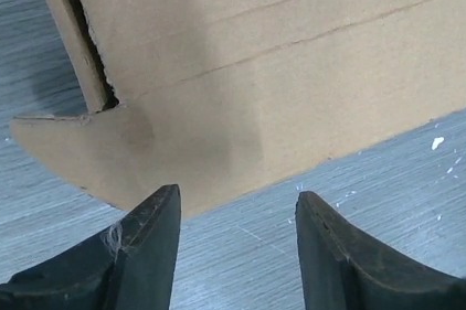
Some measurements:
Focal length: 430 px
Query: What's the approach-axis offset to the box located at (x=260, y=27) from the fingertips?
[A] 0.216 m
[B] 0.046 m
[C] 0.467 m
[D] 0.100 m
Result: B
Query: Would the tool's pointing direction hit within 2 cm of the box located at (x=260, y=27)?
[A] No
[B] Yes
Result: A
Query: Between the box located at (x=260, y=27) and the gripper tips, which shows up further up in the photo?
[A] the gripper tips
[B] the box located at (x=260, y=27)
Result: B
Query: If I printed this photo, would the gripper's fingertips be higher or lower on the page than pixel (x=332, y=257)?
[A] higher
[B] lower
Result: A
